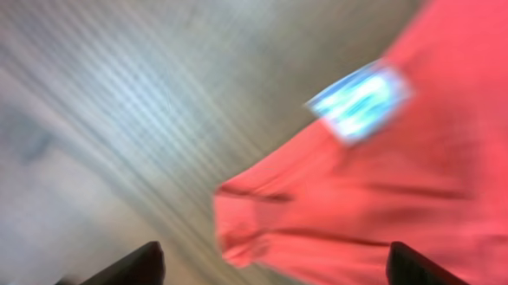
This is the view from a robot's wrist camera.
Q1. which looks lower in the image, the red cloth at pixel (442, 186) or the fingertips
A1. the fingertips

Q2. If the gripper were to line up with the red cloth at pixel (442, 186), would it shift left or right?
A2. right

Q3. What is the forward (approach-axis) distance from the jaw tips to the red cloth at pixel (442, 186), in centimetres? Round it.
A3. 6

